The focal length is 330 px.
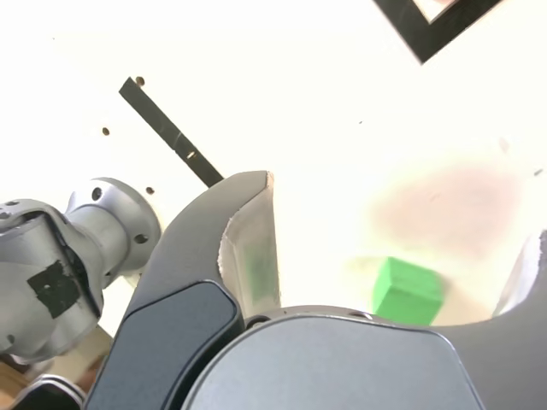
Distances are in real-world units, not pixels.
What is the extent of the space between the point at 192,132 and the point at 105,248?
0.435 ft

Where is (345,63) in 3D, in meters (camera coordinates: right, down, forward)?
(0.052, -0.098, 0.229)

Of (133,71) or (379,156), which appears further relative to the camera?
(133,71)

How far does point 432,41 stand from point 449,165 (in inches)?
3.33

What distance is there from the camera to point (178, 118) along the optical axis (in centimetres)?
28.2

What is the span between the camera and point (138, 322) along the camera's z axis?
66 mm

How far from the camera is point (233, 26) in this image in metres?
0.239

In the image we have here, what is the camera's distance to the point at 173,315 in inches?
2.61

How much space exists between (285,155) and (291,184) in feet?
0.086

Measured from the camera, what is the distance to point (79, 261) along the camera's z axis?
27.3 centimetres

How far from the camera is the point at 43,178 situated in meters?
0.355

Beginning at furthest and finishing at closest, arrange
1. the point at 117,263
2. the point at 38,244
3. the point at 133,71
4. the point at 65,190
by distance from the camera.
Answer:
the point at 65,190
the point at 117,263
the point at 133,71
the point at 38,244

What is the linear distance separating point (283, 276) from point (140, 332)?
0.264 m

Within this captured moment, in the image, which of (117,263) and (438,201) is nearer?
(438,201)

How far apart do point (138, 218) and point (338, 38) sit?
0.235 meters

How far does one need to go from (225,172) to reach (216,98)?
0.063 metres

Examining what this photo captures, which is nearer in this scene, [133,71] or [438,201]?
[438,201]

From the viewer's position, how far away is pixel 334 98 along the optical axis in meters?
0.241

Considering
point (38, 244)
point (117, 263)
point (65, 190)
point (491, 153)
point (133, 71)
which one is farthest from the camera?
point (65, 190)

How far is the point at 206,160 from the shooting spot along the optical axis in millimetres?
291

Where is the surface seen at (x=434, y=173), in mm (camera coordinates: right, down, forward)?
(120, -23, 244)

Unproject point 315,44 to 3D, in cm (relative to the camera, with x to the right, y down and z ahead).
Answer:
(3.1, -11.1, 22.9)

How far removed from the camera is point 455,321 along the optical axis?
11.48 inches
